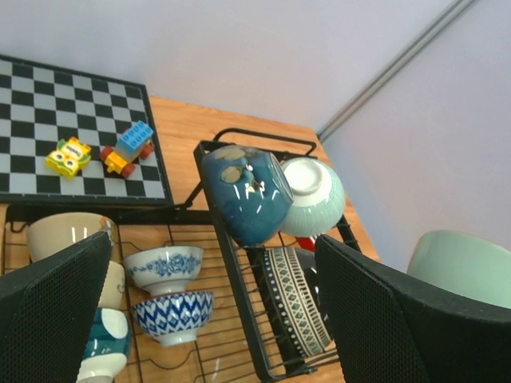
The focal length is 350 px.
6 cm wide hole, the blue-banded bowl at pixel column 172, row 315 pass or not
Answer yes or no.
=> No.
closer one? the pale mint green bowl at pixel column 461, row 262 / the blue-banded bowl at pixel column 172, row 315
Answer in a sentence.
=> Between the pale mint green bowl at pixel column 461, row 262 and the blue-banded bowl at pixel column 172, row 315, the one that comes first in depth is the pale mint green bowl.
